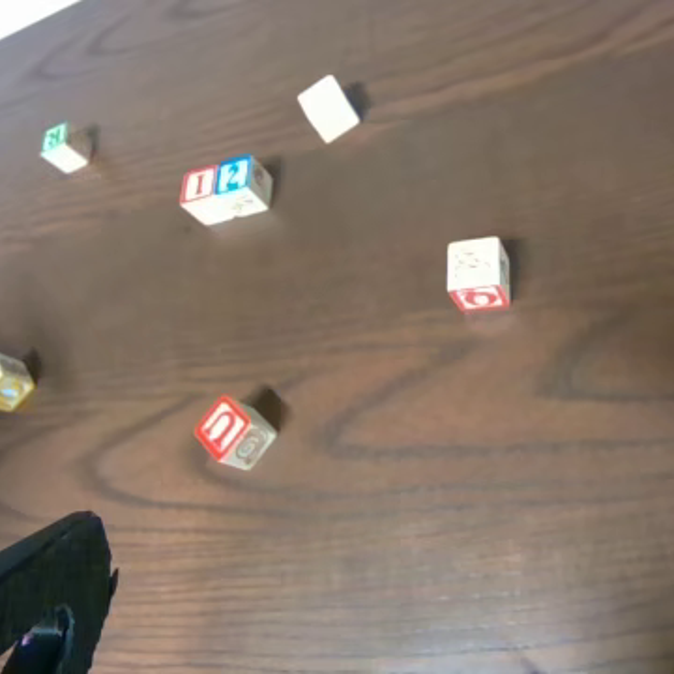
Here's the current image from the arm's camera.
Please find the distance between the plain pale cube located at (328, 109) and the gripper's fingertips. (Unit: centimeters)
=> The gap is 40.2 cm.
